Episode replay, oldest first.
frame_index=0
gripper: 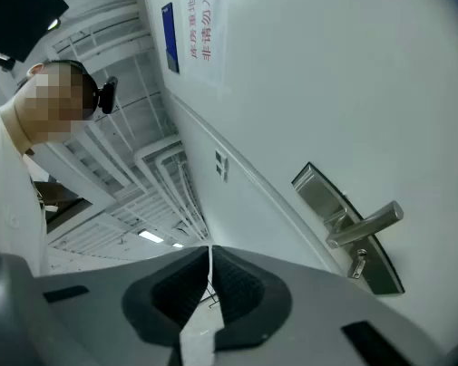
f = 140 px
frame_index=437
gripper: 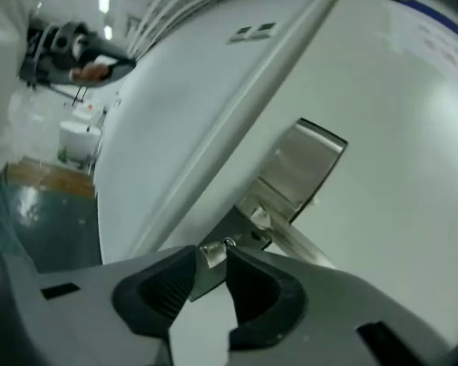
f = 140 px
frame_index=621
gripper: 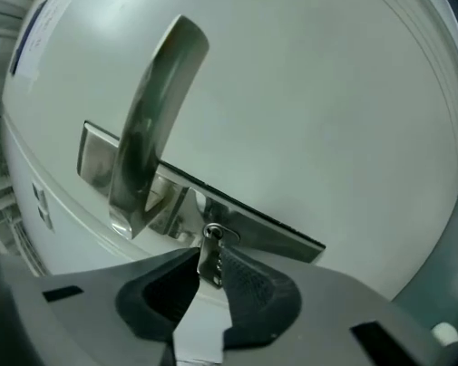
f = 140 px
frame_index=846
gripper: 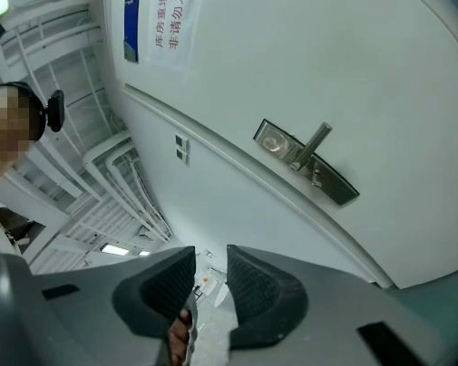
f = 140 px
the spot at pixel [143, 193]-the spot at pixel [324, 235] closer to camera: spot at pixel [324, 235]
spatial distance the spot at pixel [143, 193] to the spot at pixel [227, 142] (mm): 2024
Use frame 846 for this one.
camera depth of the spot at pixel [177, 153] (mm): 819
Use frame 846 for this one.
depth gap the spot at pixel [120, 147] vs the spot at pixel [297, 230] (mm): 484
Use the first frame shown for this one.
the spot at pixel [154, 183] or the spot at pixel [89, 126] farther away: spot at pixel [154, 183]
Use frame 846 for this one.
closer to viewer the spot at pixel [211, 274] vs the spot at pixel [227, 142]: spot at pixel [227, 142]
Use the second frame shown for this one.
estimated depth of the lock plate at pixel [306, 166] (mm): 164
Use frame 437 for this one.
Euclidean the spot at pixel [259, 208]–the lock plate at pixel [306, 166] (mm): 79
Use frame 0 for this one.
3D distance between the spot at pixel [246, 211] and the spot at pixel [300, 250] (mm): 364
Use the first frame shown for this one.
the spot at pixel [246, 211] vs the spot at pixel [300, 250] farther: spot at pixel [246, 211]
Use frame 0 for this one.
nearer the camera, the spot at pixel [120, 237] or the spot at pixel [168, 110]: spot at pixel [168, 110]
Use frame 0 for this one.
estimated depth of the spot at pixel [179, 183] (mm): 2092
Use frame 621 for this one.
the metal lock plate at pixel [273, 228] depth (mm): 146
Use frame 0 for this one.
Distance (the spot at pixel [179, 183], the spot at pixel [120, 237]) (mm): 1838
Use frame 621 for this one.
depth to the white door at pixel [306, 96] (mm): 116
